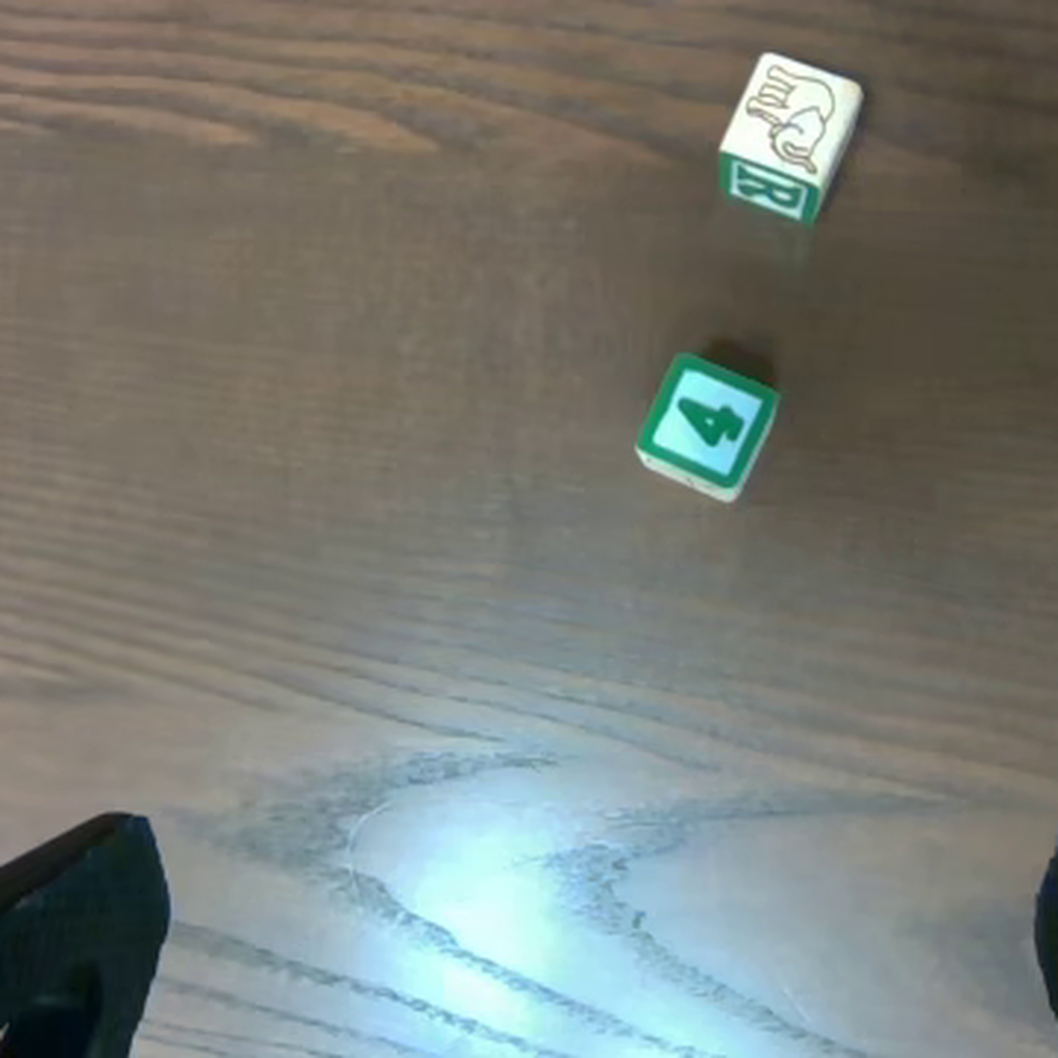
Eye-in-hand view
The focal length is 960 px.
<question>Determine whether the green-marked cube @ <712, 412> is narrower than 2 cm.</question>
<answer>no</answer>
<question>Give me the direct distance from the green-marked cube @ <712, 412> to the green block @ <756, 186>.</question>
<answer>7.1 cm</answer>
